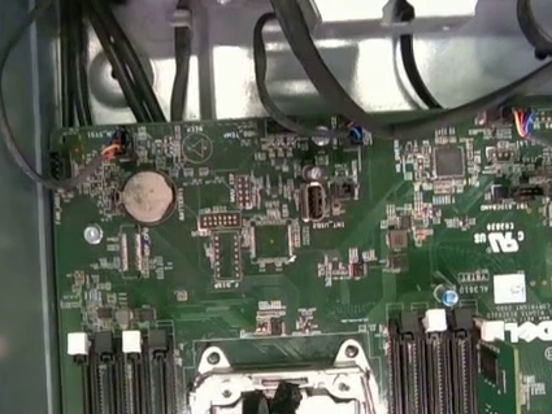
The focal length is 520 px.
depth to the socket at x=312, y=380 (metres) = 0.208
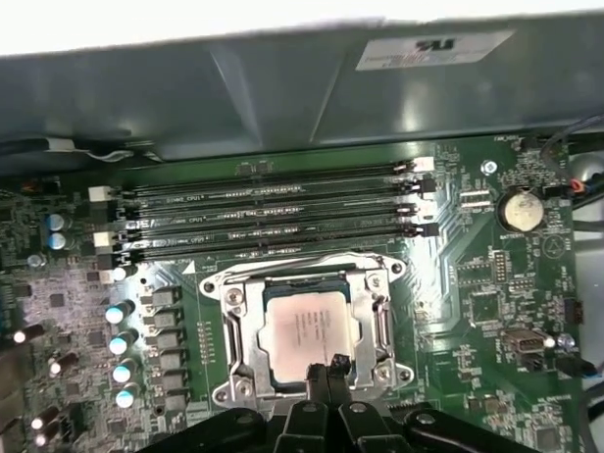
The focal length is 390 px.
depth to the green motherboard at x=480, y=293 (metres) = 0.202
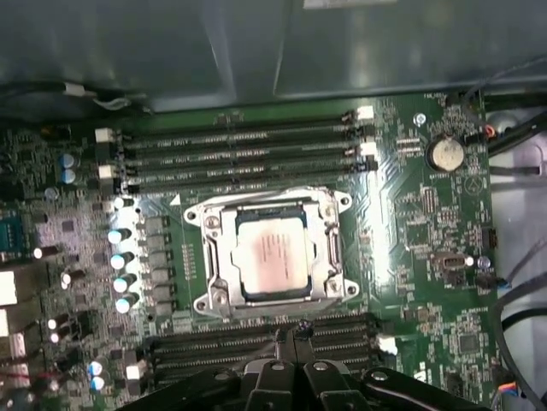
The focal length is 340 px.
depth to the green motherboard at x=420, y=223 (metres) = 0.217
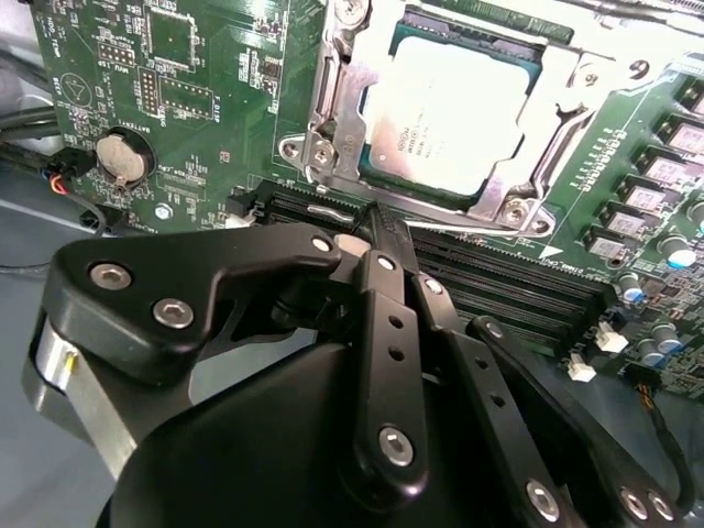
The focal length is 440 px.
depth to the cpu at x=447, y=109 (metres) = 0.132
